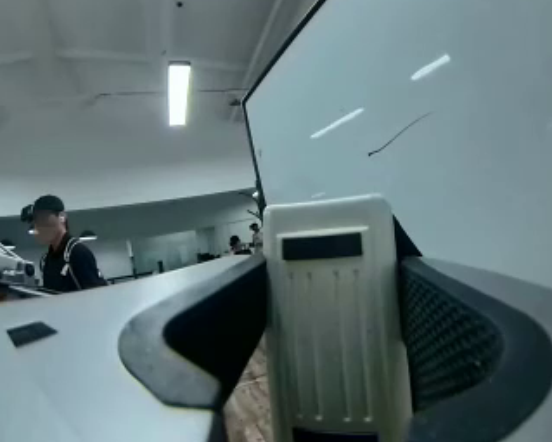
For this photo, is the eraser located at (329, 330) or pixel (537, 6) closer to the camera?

The eraser located at (329, 330).

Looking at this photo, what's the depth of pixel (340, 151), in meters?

0.493 meters.

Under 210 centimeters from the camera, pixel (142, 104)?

No.

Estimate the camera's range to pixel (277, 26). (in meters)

2.524 meters.

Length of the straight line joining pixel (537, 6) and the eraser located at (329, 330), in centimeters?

39.0 centimeters.

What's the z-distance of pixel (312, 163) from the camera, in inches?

22.8 inches.

